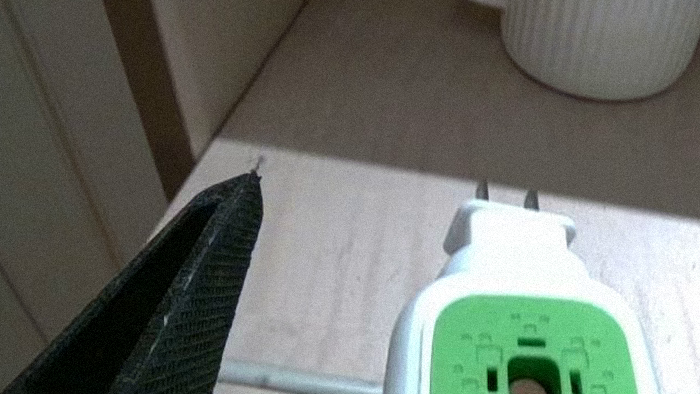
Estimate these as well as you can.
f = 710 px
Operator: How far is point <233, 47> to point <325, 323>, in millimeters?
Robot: 122 millimeters
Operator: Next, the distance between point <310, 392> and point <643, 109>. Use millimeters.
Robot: 184 millimeters
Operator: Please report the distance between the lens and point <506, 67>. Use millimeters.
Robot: 315 millimeters
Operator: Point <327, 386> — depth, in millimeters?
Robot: 203 millimeters
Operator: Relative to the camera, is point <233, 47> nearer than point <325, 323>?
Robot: no
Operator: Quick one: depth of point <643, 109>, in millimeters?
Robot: 290 millimeters
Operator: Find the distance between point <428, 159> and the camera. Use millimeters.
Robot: 276 millimeters
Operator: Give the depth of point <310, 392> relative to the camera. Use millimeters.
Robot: 204 millimeters
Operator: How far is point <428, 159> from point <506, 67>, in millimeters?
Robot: 70 millimeters
